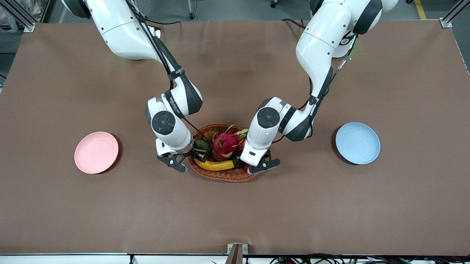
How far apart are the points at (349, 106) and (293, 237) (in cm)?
66.7
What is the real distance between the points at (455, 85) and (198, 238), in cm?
143.1
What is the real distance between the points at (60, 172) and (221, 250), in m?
0.795
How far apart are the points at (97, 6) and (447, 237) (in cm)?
144.2
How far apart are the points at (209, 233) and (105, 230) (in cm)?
43.1
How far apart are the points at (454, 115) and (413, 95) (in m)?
0.195
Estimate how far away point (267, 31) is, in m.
1.340
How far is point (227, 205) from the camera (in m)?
1.026
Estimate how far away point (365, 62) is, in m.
1.268
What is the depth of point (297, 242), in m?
0.970
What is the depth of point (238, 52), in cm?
128.8
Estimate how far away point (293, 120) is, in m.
0.762
